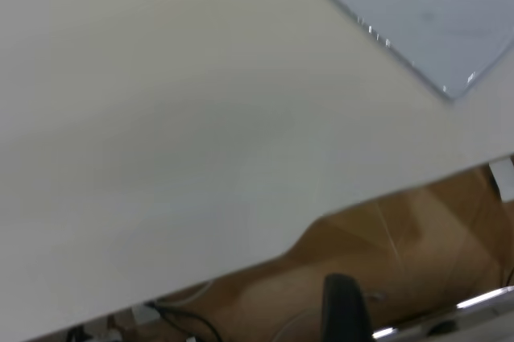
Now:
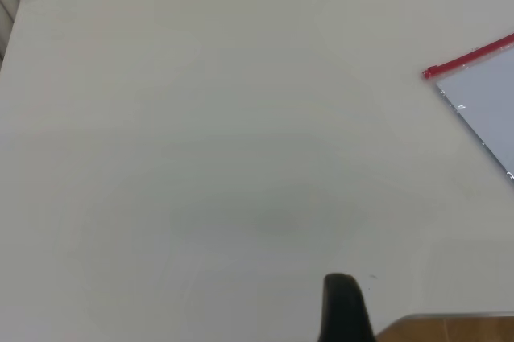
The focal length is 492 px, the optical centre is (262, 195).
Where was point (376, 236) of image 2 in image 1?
[274, 145]
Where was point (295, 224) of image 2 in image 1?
[188, 155]
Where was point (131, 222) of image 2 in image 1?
[8, 203]
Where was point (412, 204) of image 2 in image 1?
[301, 101]
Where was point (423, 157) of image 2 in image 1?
[301, 46]
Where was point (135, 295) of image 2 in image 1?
[41, 279]
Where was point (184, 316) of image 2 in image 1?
[101, 284]
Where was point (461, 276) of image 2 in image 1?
[362, 162]
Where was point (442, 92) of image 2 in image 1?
out of view
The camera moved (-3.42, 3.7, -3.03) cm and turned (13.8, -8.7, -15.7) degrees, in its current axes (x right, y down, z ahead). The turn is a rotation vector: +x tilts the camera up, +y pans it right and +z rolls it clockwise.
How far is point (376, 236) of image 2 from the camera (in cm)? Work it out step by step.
Same point in image 1: (274, 145)
Lens distortion: small
Corrected for the turn = (274, 145) rotated by (-13.8, 8.7, 15.7) degrees = (346, 279)
Shift in y = 279 − 236 = 43 px
Pixels from centre = 279 − 195 = 84 px
Depth = (focal length × move down − pixels from centre × move ahead) / shift = (492 × 3.7 − 84 × (-3.03)) / 43 = (1820.4 − (-254.52)) / 43 = 2074.92 / 43 = 48.3 cm
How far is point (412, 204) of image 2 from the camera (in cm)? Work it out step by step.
Same point in image 1: (301, 101)
Lens distortion: small
Corrected for the turn = (301, 101) rotated by (-13.8, 8.7, 15.7) degrees = (384, 243)
Shift in y = 243 − 204 = 39 px
Pixels from centre = 243 − 195 = 48 px
Depth = (focal length × move down − pixels from centre × move ahead) / shift = (492 × 3.7 − 48 × (-3.03)) / 39 = (1820.4 − (-145.44)) / 39 = 1965.84 / 39 = 50.4 cm
